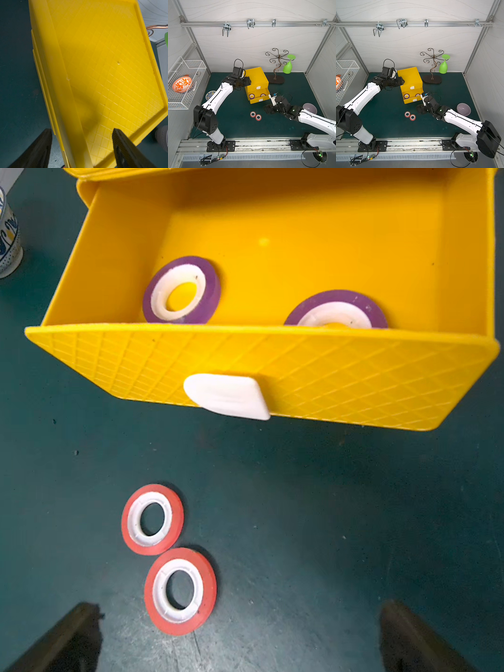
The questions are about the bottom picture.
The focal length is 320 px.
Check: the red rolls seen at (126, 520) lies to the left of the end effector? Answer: yes
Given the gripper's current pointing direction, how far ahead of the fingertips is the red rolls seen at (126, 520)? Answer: about 141 millimetres
